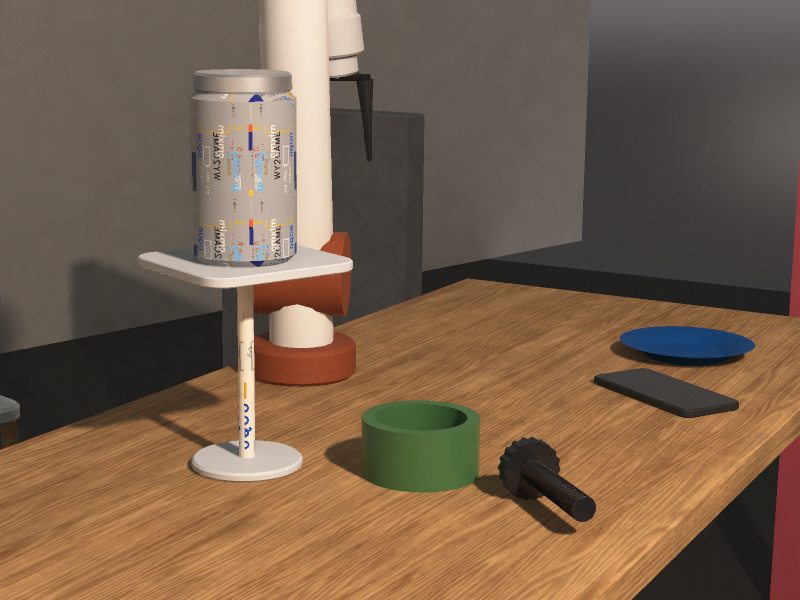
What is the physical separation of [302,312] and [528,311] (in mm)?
432

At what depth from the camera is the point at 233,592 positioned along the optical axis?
0.986 metres

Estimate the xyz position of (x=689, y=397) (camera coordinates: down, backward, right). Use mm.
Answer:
(94, -1434, 278)

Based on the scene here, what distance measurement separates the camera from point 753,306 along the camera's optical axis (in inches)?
222.93

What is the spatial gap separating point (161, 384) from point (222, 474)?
3326 millimetres

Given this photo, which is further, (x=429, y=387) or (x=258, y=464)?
(x=429, y=387)

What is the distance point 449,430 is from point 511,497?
7.2 centimetres

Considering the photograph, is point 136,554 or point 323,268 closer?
point 136,554

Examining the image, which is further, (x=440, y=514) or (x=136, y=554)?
(x=440, y=514)

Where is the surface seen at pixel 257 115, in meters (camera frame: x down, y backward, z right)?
(-0.141, -1.138, -0.109)

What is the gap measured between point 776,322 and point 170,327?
3635mm

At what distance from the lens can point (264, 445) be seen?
127.2 cm

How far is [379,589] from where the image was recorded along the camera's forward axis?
39.13 inches

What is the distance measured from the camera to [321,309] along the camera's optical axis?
149.1cm

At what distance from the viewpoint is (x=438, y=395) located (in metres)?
1.461

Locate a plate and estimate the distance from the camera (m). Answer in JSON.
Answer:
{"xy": [687, 344], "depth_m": 1.663}

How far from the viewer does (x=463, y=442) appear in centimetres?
118.8

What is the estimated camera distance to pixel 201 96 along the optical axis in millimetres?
1147
